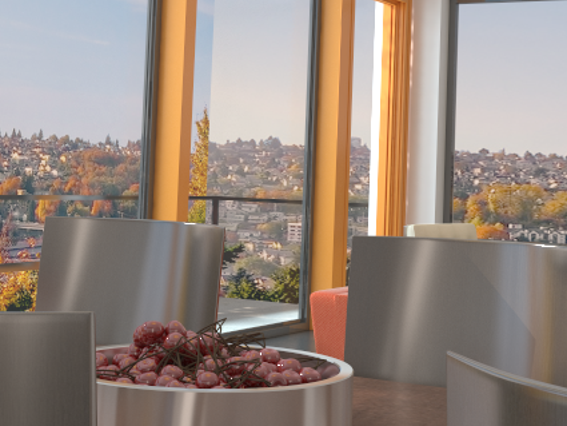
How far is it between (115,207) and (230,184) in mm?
1177

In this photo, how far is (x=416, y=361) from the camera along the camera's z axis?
231 cm

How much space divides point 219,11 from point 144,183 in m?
1.30

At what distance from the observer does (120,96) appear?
647cm

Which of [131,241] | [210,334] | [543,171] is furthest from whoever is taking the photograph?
[543,171]

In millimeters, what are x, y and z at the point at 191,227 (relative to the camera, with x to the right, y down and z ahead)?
(-201, 31, 2617)

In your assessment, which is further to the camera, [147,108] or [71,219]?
[147,108]

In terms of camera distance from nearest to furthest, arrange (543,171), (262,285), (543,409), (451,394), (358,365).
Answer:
(543,409)
(451,394)
(358,365)
(262,285)
(543,171)

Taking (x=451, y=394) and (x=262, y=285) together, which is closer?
(x=451, y=394)

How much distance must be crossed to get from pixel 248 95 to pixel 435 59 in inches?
90.4

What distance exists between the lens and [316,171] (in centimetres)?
843

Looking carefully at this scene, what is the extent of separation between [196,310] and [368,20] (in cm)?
668

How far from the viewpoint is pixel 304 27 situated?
8.26 meters

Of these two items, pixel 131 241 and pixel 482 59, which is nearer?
pixel 131 241

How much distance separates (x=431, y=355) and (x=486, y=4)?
7.45 m

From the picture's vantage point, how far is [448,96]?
9.51 m

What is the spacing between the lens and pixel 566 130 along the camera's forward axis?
907 centimetres

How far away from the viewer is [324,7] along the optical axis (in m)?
8.38

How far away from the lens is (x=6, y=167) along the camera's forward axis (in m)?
5.72

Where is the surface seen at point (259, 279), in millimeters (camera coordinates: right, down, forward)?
(-156, 434, 7885)

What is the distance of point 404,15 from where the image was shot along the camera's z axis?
9.33m

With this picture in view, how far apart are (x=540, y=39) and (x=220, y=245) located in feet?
23.6

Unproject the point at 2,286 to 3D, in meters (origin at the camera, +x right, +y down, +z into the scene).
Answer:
(-1.35, 0.35, 5.75)
